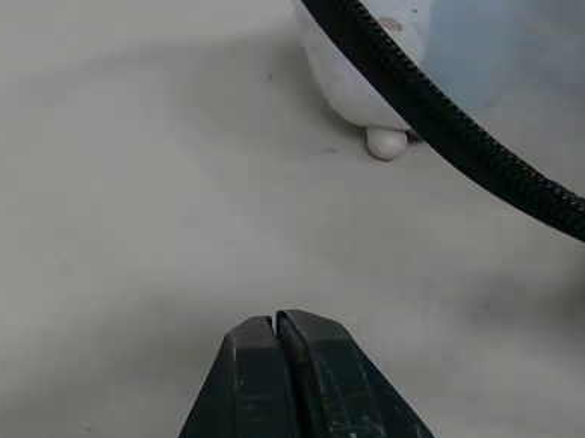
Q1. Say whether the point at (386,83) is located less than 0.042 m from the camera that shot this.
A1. no

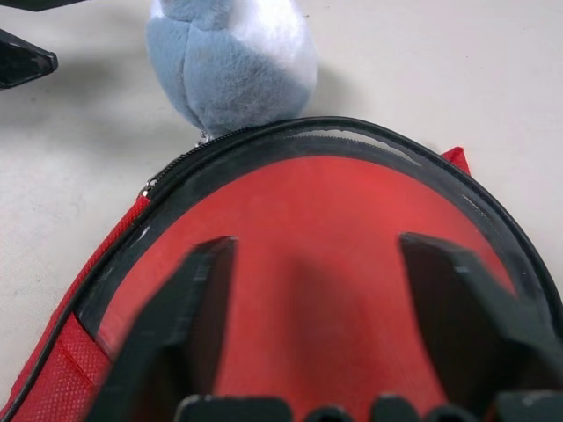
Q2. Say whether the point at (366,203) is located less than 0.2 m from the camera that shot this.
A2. yes

